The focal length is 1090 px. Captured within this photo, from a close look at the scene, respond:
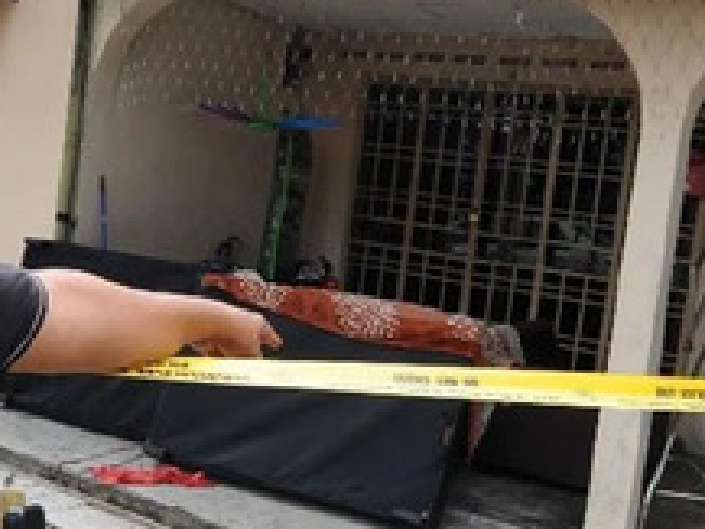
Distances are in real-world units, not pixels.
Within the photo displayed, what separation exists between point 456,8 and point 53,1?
264 centimetres

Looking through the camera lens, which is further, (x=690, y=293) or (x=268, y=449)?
(x=690, y=293)

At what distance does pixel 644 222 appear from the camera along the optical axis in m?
5.12

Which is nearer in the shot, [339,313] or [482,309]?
[339,313]

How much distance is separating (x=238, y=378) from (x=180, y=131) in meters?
5.58

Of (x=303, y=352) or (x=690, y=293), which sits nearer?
(x=303, y=352)

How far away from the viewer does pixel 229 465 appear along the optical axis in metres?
5.82

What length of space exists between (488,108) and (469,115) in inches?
7.3

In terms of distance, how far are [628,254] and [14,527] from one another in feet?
14.2

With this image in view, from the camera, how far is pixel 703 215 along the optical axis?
25.1 ft

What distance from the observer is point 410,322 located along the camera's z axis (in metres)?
5.73

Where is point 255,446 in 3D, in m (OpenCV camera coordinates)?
(-0.53, 0.97, 5.80)

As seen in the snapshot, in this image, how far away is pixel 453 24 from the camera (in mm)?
7563

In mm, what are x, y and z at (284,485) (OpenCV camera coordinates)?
(-362, 1144, 5669)

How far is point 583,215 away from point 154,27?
11.0 feet

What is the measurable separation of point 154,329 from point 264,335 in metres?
0.40

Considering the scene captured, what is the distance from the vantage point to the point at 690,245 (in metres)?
7.70

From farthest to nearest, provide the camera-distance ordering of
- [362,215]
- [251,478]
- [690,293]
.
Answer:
[362,215]
[690,293]
[251,478]

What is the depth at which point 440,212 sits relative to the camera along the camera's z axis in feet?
28.4

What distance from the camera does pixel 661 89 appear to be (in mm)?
5094

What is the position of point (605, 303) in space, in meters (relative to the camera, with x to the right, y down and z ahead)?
(1.78, 0.27, 7.93)

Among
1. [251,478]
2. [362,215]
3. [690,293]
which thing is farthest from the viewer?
[362,215]

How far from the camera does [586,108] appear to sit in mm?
7999
